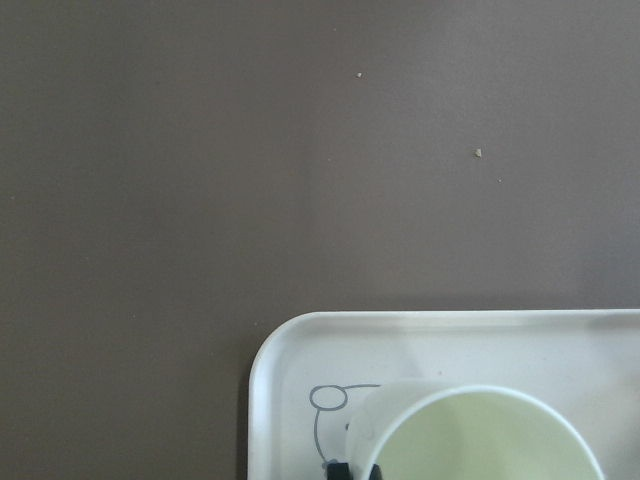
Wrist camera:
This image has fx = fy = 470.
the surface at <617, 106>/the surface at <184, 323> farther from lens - The surface at <617, 106>
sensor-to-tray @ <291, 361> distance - 9.1 inches
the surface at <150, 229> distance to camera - 9.4 inches
